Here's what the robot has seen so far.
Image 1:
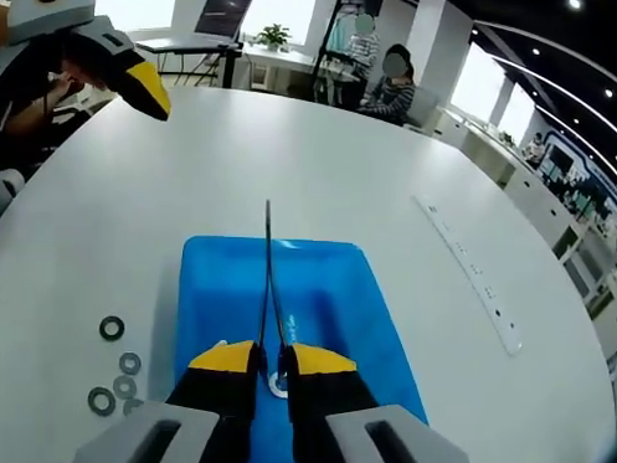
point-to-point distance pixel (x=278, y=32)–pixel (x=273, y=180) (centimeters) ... 311.9
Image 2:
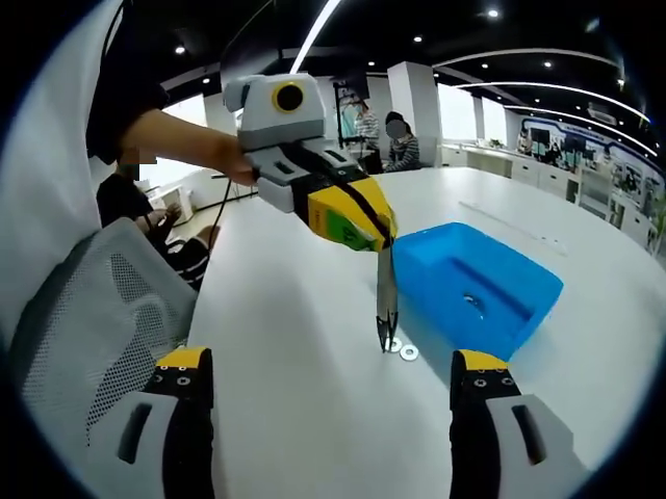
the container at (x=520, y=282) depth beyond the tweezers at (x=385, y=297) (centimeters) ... 4.1
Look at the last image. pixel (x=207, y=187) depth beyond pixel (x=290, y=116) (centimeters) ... 363.4
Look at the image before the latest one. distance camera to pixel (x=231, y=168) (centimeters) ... 31.6
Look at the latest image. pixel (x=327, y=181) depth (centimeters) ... 13.4
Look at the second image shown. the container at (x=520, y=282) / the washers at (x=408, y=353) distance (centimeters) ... 14.9
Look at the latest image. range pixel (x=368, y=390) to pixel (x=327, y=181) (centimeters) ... 15.2
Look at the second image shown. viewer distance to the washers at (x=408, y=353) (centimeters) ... 16.5
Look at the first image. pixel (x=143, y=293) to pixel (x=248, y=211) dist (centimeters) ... 13.7
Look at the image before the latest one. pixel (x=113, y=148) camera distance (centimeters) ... 27.7
